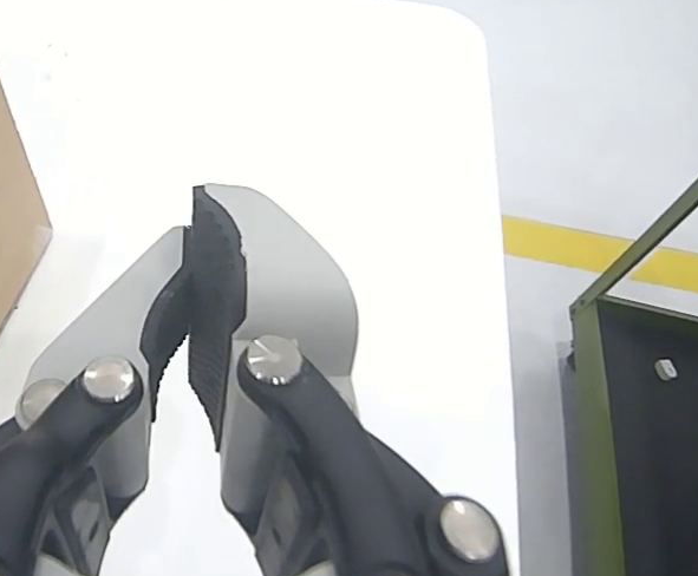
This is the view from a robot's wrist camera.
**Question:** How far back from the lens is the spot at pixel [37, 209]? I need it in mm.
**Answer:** It's roughly 307 mm from the lens.

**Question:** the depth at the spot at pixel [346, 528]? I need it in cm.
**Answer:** Somewhere near 7 cm.

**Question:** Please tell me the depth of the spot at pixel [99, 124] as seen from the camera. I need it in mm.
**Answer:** Close to 397 mm.

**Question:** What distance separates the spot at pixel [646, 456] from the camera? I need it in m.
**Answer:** About 0.92 m.

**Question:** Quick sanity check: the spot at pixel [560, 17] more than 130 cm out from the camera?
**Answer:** yes

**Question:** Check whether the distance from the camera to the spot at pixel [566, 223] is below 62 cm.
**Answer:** no

